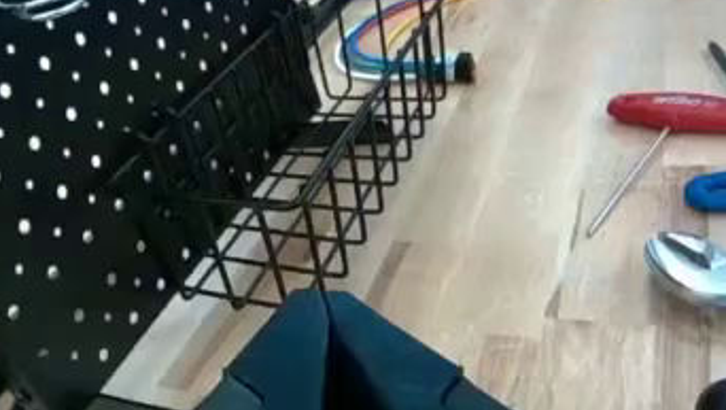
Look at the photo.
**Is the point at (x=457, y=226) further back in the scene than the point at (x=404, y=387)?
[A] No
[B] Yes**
[B]

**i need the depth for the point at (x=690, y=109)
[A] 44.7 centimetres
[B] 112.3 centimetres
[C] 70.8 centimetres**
[A]

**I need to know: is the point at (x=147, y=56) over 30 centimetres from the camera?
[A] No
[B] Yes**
[B]

